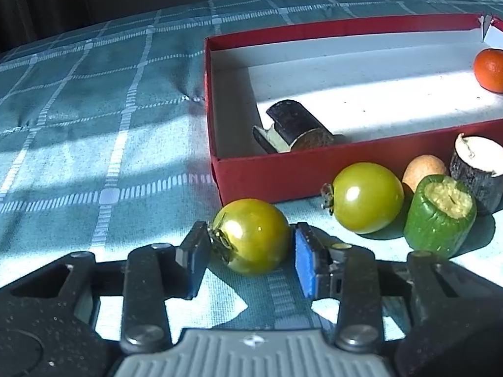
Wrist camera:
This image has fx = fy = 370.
### Is the yellow-green tomato located at (x=251, y=231) too wide to be grasped by fingers that can open only to 10 mm? Answer yes or no.
yes

### Which direction, right or left, gets the yellow-green tomato located at (x=251, y=231) over to the red box located at (x=365, y=76)?
right

### The yellow-green tomato located at (x=251, y=231) doesn't move. Which way, right or left, does the tan round fruit located at (x=425, y=164) need to travel in the image to reach it?
left

### Seen from the camera, does the tan round fruit located at (x=425, y=164) have to move closer or farther to get over to the red box located at (x=365, y=76)?
farther

### To get to the red box located at (x=365, y=76), which way along the depth axis does the yellow-green tomato located at (x=251, y=231) move, closer to the camera or farther from it?
farther

### Picture-wise, is the yellow-green tomato located at (x=251, y=231) up or down from the tan round fruit located at (x=425, y=164)?
down

### Direction in the image for moving the red box located at (x=365, y=76) to the tan round fruit located at (x=425, y=164)? Answer up or down.
down

